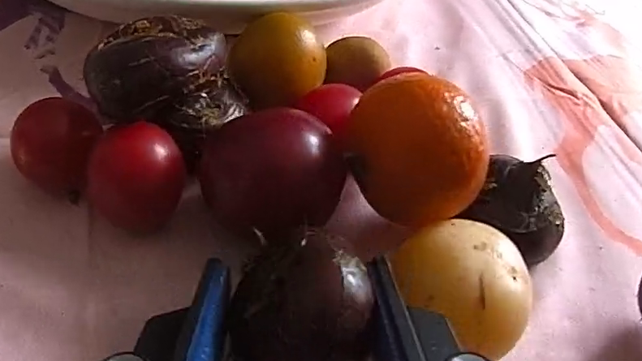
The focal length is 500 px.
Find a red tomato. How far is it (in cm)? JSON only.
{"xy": [137, 168], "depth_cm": 12.9}
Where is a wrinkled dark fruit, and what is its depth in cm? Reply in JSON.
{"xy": [299, 314], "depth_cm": 10.0}
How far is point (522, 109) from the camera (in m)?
0.221
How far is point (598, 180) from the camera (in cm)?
19.2
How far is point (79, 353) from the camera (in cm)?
11.2
